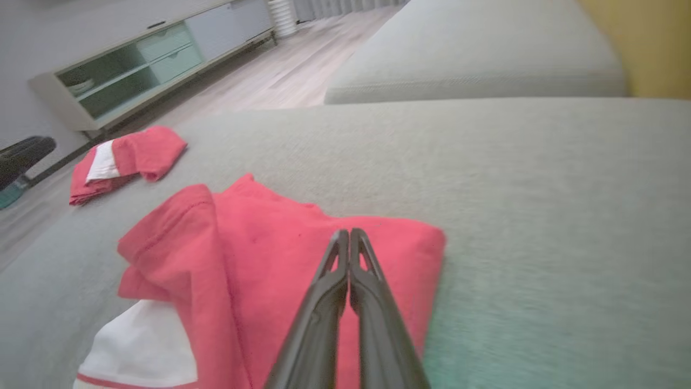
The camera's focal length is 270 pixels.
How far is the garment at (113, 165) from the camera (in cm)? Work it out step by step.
True span ≈ 17.4 cm
Endpoints: (71, 179), (186, 143)
Apparent span = sqrt((186 - 71)^2 + (179 - 143)^2) = 121 px
Depth = focal length * true span / apparent span = 270 * 17.4 / 121 = 38.8 cm
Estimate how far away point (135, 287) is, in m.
0.175
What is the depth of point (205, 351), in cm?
12.0
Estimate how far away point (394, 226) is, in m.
0.157
